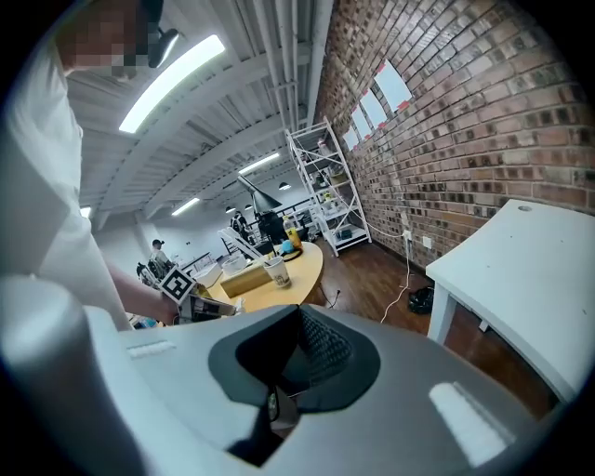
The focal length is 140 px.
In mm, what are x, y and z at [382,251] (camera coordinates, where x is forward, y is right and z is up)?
(1669, 1101, -199)

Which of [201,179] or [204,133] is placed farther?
[201,179]

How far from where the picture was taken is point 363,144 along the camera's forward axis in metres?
1.200

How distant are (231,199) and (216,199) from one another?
53.6cm

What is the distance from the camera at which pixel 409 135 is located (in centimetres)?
63.9

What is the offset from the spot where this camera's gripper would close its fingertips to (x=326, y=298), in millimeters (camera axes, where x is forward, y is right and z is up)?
(1232, 293, -584)

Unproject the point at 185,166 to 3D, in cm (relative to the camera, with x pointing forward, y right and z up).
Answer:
(279.8, -291.6, 179.4)

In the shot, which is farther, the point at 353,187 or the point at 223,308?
the point at 353,187

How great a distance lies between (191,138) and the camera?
6.604 feet

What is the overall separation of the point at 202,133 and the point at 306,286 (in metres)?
3.346

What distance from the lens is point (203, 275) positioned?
73.6cm

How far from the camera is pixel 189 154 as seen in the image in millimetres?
2453

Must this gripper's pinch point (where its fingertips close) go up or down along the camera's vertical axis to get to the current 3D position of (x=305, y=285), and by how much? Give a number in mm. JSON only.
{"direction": "down", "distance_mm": 108}

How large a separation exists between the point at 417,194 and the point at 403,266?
783 millimetres

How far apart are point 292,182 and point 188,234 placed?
151.68 inches

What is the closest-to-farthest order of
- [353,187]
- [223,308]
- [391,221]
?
1. [223,308]
2. [391,221]
3. [353,187]

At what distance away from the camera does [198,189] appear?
3969 mm

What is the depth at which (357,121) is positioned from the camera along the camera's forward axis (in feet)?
3.557

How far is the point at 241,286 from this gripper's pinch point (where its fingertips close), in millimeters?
522

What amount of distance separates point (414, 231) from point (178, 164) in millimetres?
4480

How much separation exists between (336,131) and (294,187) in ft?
9.045

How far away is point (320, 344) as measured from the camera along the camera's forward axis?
7.5 centimetres

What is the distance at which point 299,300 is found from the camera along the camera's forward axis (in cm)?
37.8

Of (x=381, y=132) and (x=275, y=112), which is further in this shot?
(x=275, y=112)

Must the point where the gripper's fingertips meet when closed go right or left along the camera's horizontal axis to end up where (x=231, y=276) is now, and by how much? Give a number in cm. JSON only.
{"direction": "left", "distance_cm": 27.8}

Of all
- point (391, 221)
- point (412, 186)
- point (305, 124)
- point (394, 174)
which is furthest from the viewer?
point (305, 124)

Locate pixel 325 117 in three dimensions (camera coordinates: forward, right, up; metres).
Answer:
(1.621, 0.388, 1.696)
